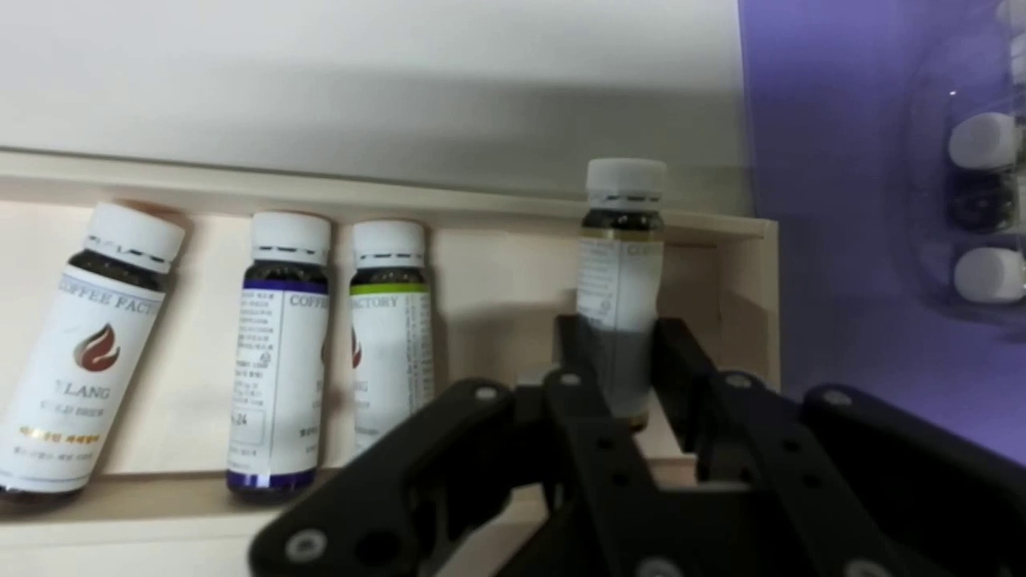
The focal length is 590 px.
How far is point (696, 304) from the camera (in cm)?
21.8
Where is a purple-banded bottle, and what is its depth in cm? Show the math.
Location: (277, 360)
Edges: (270, 493), (292, 212)
Size in the image = sqrt((292 - 270)^2 + (493 - 212)^2) = 282 px
True size ≈ 8.0 cm
Depth = focal length * true size / size in the image = 590 * 8.0 / 282 = 16.7 cm
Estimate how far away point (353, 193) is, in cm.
16.9
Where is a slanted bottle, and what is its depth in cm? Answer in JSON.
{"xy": [85, 344], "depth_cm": 15.5}
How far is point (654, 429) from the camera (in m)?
0.213
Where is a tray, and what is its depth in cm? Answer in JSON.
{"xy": [481, 201], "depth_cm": 18.0}
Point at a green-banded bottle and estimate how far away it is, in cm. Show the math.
Location: (391, 344)
Edges: (350, 338), (432, 335)
Size in the image = sqrt((432 - 350)^2 + (338 - 335)^2) = 82 px
True size ≈ 2.4 cm
Depth = focal length * true size / size in the image = 590 * 2.4 / 82 = 17.3 cm
